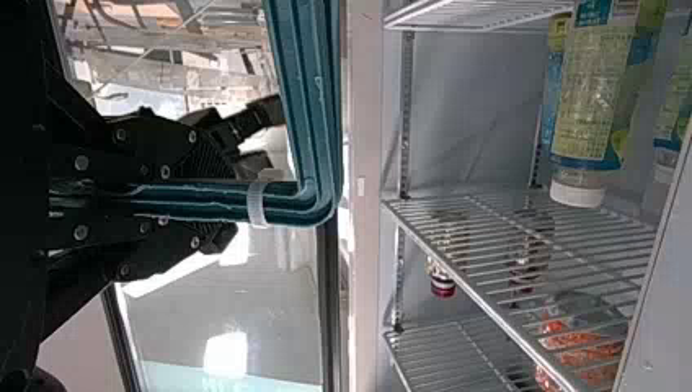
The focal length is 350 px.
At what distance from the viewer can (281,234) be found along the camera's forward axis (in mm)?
1165

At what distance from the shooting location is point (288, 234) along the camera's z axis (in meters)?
1.163

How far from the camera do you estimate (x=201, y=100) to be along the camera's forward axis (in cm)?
103.1
